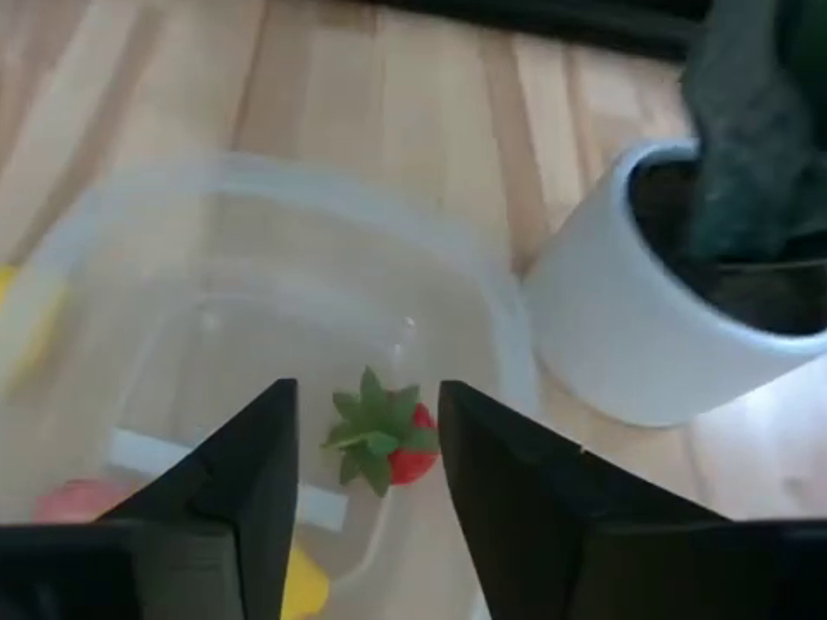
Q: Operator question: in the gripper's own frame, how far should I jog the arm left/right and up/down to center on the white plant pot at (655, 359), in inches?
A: 4.1 inches to the right; 1.2 inches down
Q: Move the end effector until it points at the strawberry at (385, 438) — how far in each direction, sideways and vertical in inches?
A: 0.3 inches to the right; 1.8 inches down
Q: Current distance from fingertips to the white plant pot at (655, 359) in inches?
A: 5.4 inches
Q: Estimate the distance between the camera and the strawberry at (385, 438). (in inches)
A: 7.0 inches
